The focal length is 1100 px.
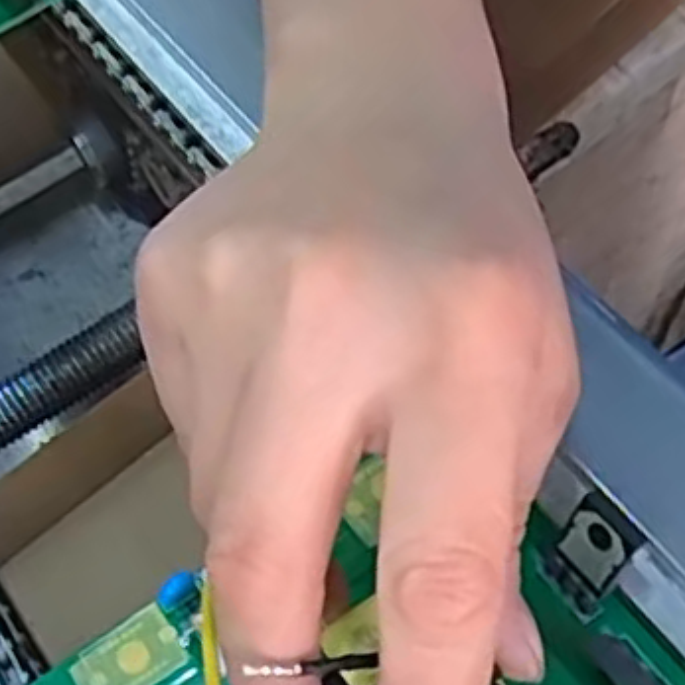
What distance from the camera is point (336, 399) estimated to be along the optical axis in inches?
6.67

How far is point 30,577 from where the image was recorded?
36.7 centimetres

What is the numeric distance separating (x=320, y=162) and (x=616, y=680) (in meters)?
0.129

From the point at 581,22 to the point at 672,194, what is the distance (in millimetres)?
312

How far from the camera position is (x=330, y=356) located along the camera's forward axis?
16.8 centimetres

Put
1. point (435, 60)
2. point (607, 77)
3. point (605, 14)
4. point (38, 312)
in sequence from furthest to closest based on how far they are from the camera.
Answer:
point (607, 77), point (605, 14), point (38, 312), point (435, 60)

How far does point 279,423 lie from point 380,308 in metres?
0.023

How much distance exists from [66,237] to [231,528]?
29.9cm

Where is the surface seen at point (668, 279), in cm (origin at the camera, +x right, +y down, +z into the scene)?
(28.3, -5.3, 99.9)

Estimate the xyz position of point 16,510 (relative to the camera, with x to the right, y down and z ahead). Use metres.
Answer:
(-0.109, 0.056, 0.357)

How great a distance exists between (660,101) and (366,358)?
61.4 centimetres

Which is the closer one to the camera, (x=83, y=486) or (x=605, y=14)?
(x=83, y=486)

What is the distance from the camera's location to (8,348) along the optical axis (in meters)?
0.419

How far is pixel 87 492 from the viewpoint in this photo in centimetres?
37.1

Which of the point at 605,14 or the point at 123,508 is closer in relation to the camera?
the point at 123,508

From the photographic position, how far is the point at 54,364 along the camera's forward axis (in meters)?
0.367

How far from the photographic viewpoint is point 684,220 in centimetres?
92.0

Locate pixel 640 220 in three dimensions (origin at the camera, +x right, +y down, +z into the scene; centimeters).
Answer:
(22.1, -9.0, 85.6)

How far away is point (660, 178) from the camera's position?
82.3 centimetres

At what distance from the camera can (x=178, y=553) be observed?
0.398 meters

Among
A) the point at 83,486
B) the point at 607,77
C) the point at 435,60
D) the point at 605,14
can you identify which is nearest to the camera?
the point at 435,60

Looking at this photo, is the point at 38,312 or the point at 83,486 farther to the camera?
the point at 38,312

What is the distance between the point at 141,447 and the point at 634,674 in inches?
7.68
